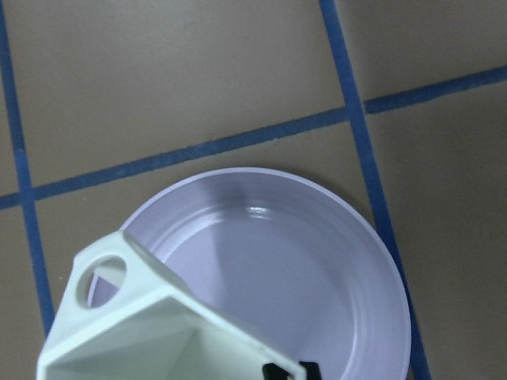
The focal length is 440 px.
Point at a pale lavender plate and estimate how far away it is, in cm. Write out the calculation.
Pixel: (269, 247)
Edges: (184, 180), (408, 359)
Size in the image = √((408 − 184)² + (359 − 180)²) = 287 px
Actual size ≈ 17.4 cm
Distance from the camera = focal length × actual size / size in the image = 440 × 17.4 / 287 = 26.7 cm
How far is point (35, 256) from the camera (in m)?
0.31
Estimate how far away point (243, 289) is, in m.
0.29
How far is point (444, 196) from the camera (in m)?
0.28
